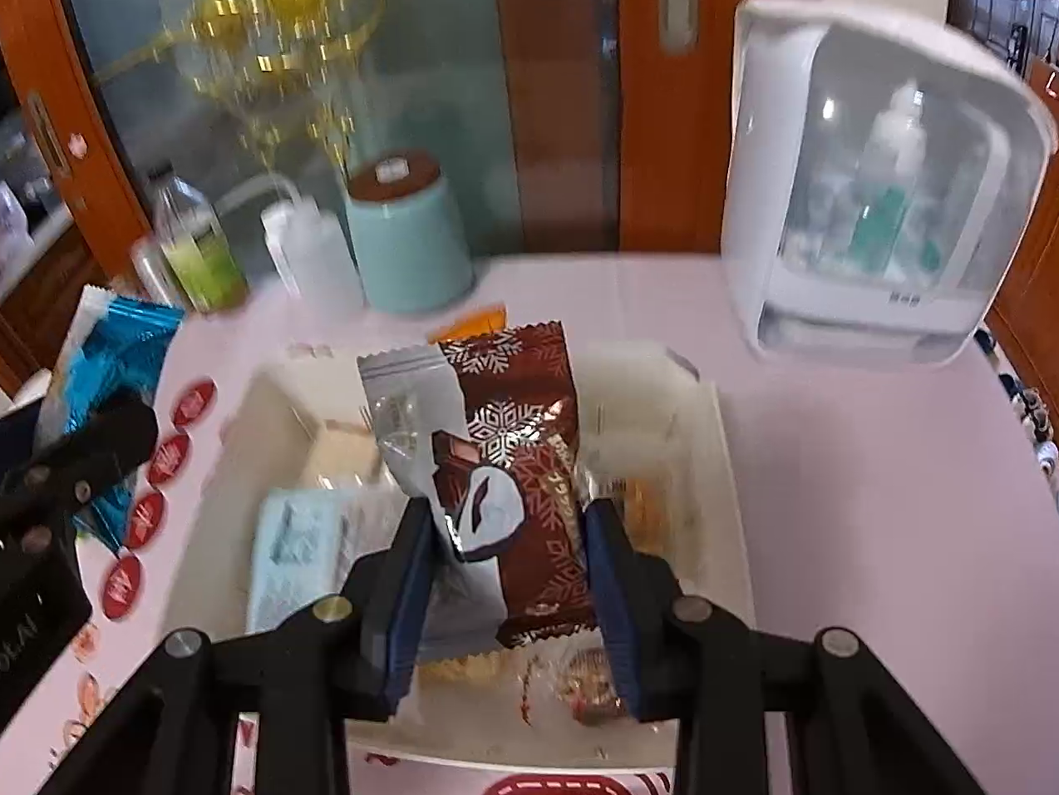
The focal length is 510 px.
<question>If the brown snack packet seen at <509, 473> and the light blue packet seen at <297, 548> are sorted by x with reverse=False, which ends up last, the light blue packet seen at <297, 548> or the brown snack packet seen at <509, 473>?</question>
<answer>the brown snack packet</answer>
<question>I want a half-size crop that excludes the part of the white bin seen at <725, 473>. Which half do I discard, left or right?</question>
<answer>right</answer>
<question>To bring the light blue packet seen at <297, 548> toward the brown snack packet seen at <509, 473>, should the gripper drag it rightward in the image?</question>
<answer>yes</answer>
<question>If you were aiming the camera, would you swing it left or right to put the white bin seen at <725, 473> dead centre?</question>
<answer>right</answer>
